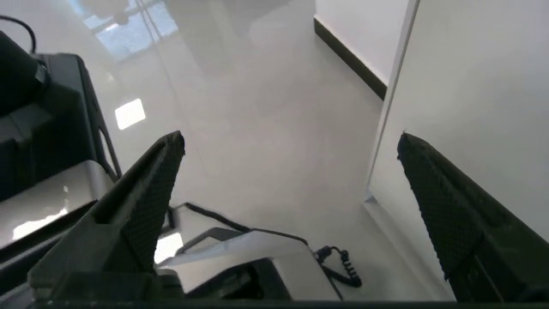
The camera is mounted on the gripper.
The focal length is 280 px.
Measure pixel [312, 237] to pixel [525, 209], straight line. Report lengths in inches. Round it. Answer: 27 in
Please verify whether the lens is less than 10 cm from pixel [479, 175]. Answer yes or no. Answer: no
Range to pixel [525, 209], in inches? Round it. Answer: 12 in
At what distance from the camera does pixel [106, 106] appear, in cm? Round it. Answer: 149 cm
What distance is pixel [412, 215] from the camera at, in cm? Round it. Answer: 56 cm
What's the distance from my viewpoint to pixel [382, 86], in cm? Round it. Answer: 104 cm
